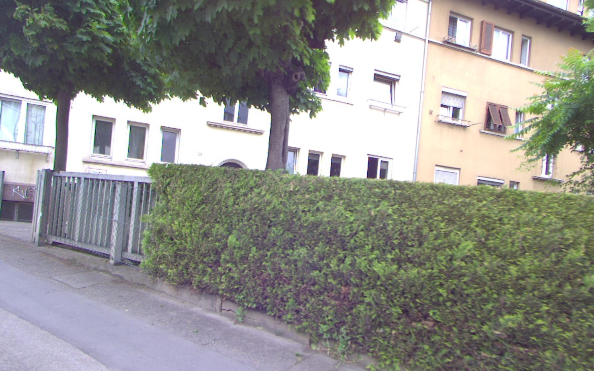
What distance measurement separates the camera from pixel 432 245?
3.04m

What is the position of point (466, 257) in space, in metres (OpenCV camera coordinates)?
(1.28, 0.52, 2.91)

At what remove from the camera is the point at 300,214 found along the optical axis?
148 inches

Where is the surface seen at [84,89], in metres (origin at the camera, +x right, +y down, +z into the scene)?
(-3.68, -1.59, 7.17)

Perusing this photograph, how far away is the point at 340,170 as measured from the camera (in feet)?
49.2

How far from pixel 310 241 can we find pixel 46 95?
20.3 ft

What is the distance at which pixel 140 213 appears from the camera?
18.4 feet

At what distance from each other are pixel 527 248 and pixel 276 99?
9.33 feet

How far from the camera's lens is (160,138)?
1171 cm

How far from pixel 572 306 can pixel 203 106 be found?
3.91 metres

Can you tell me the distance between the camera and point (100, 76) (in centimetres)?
669

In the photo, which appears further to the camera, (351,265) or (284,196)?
(284,196)

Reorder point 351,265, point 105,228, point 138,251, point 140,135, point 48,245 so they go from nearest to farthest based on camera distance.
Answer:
point 351,265, point 138,251, point 105,228, point 48,245, point 140,135

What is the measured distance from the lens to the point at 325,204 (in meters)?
3.71

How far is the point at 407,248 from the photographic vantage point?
3169 millimetres

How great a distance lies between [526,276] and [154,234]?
3.98m

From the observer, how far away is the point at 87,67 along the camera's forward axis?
6.14 m

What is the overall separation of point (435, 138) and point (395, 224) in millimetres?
12862

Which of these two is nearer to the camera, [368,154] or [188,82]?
[188,82]

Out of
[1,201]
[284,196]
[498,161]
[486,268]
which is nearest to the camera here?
[486,268]

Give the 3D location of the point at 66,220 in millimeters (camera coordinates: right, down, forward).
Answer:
(-3667, 555, 6497)

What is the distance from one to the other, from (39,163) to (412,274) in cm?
1064
